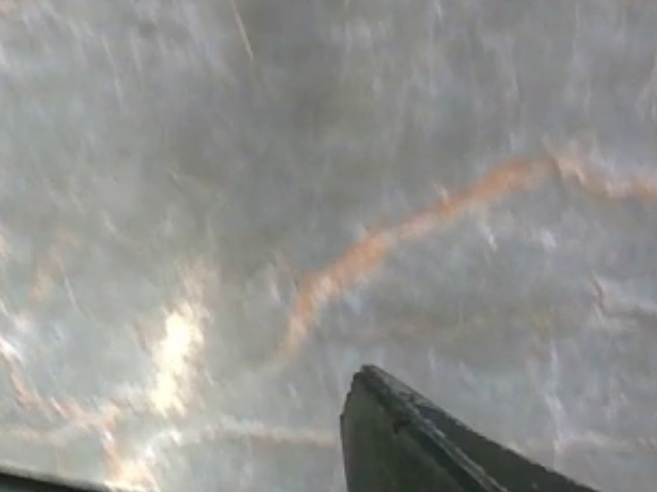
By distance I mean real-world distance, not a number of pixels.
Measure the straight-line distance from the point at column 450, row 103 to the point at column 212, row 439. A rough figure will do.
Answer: 4 inches.
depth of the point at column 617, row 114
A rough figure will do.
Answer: 9 inches.
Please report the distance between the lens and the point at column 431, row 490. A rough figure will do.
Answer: 4 inches.
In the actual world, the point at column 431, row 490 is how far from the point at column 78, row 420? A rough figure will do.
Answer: 6 inches.
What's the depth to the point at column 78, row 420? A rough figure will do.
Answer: 9 inches.
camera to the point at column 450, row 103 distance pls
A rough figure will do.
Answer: 9 inches.
